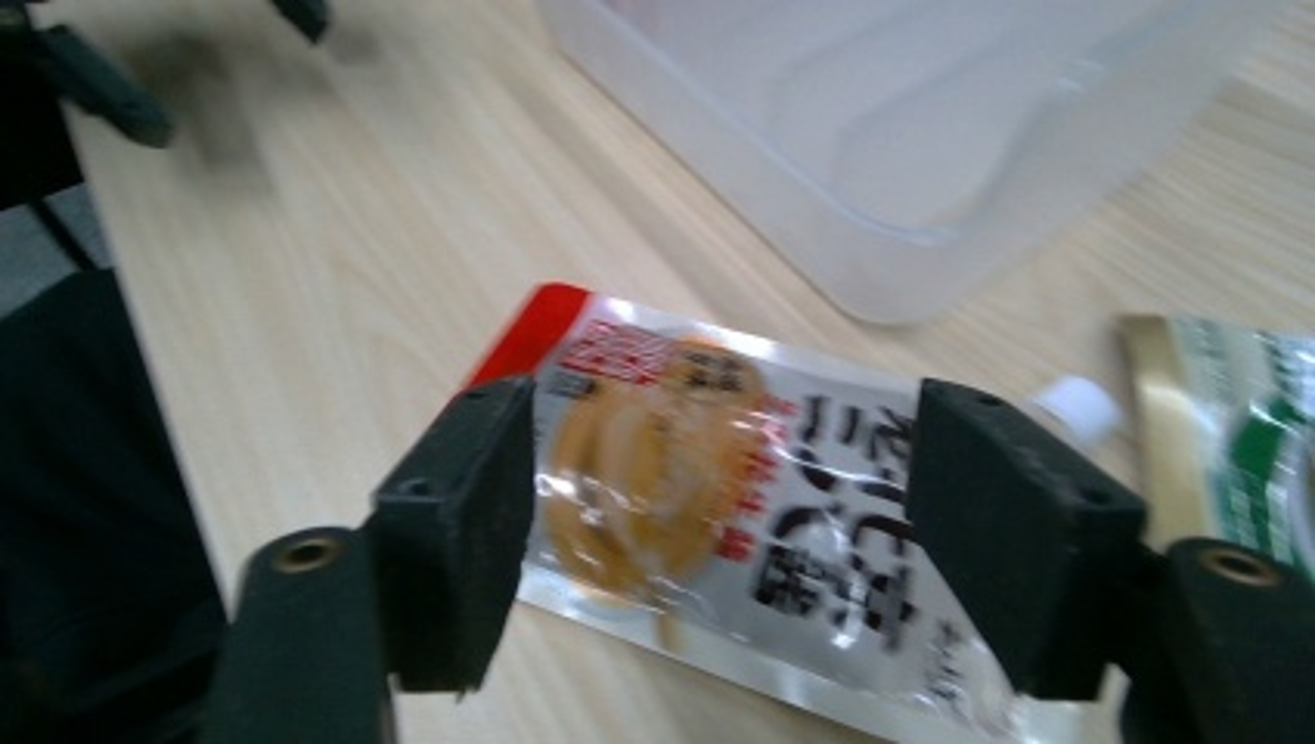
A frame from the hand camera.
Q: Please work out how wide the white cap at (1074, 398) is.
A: I'd put it at 1.8 centimeters.
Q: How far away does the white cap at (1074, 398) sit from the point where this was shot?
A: Around 16.5 centimeters.
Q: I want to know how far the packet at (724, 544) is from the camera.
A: 15.8 centimeters.
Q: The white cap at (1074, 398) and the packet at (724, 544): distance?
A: Around 9.4 centimeters, point to point.
